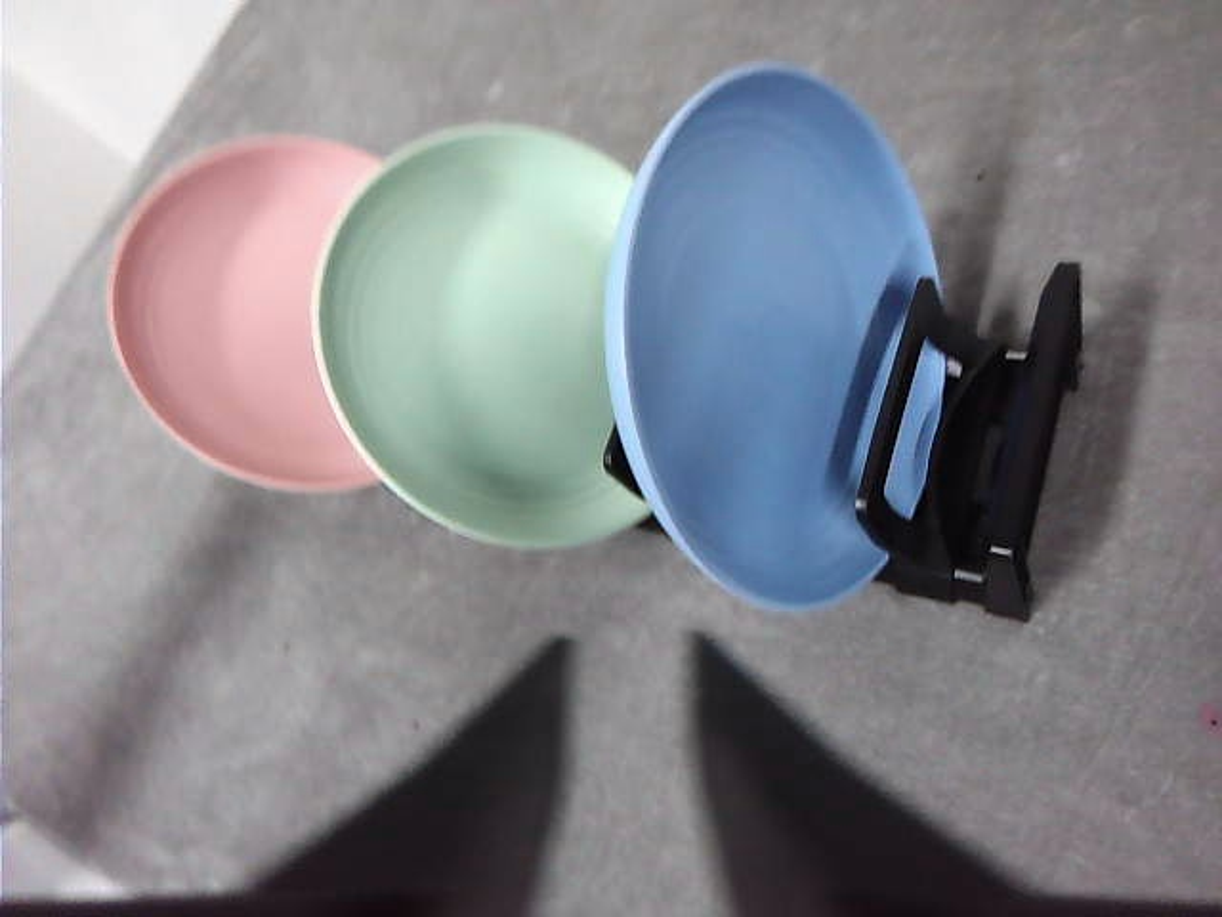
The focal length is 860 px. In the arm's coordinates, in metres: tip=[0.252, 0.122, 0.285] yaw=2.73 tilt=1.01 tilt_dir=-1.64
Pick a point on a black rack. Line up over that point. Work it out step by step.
Black rack: pixel (965, 543)
Where the gripper would land: (953, 866)
Error right in the image ≈ 0.030 m
Error up in the image ≈ 0.117 m
Image right, in the arm's axes = (cos(yaw), sin(yaw)) = (cos(2.73), sin(2.73)) = (-0.916, 0.400)
Image up, in the arm's axes = (-sin(yaw), cos(yaw)) = (-0.400, -0.916)
Move = error right × image right + error up × image up = 0.030 × (-0.916, 0.400) + 0.117 × (-0.400, -0.916) = (-0.074, -0.095) m
New position = tip + move = (0.252, 0.122) + (-0.074, -0.095) = (0.178, 0.027) m
Length of the move = √((-0.074)² + (-0.095)²) = 0.120 m
Lined up already (within 0.02 m)? 0.120 ≥ 0.02, so no
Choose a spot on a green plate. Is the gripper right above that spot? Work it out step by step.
Green plate: pixel (464, 266)
Where the gripper would land: (953, 866)
Error right in the image ≈ -0.158 m
Error up in the image ≈ 0.257 m
Image right, in the arm's axes = (cos(yaw), sin(yaw)) = (cos(2.73), sin(2.73)) = (-0.916, 0.400)
Image up, in the arm's axes = (-sin(yaw), cos(yaw)) = (-0.400, -0.916)
Move = error right × image right + error up × image up = -0.158 × (-0.916, 0.400) + 0.257 × (-0.400, -0.916) = (0.042, -0.299) m
New position = tip + move = (0.252, 0.122) + (0.042, -0.299) = (0.294, -0.177) m
Length of the move = √(0.042² + (-0.299)²) = 0.302 m
Lined up (within 0.02 m)? 0.302 ≥ 0.02, so no
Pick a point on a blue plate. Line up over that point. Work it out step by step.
Blue plate: pixel (774, 249)
Where the gripper would land: (953, 866)
Error right in the image ≈ -0.007 m
Error up in the image ≈ 0.202 m
Image right, in the arm's axes = (cos(yaw), sin(yaw)) = (cos(2.73), sin(2.73)) = (-0.916, 0.400)
Image up, in the arm's axes = (-sin(yaw), cos(yaw)) = (-0.400, -0.916)
Move = error right × image right + error up × image up = -0.007 × (-0.916, 0.400) + 0.202 × (-0.400, -0.916) = (-0.074, -0.188) m
New position = tip + move = (0.252, 0.122) + (-0.074, -0.188) = (0.178, -0.066) m
Length of the move = √((-0.074)² + (-0.188)²) = 0.202 m
Lined up already (within 0.02 m)? 0.202 ≥ 0.02, so no
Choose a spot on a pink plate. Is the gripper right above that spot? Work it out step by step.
Pink plate: pixel (218, 253)
Where the gripper would land: (953, 866)
Error right in the image ≈ -0.311 m
Error up in the image ≈ 0.307 m
Image right, in the arm's axes = (cos(yaw), sin(yaw)) = (cos(2.73), sin(2.73)) = (-0.916, 0.400)
Image up, in the arm's axes = (-sin(yaw), cos(yaw)) = (-0.400, -0.916)
Move = error right × image right + error up × image up = -0.311 × (-0.916, 0.400) + 0.307 × (-0.400, -0.916) = (0.162, -0.406) m
New position = tip + move = (0.252, 0.122) + (0.162, -0.406) = (0.414, -0.284) m
Length of the move = √(0.162² + (-0.406)²) = 0.437 m
Lined up (within 0.02 m)? 0.437 ≥ 0.02, so no
